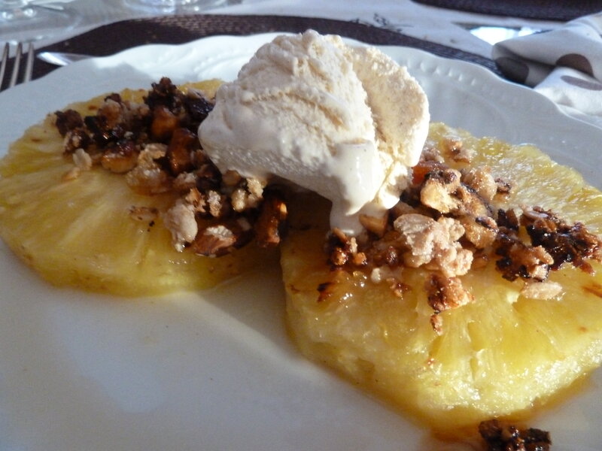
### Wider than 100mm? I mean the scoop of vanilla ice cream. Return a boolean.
False

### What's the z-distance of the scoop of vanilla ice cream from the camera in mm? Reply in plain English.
It's about 227mm away.

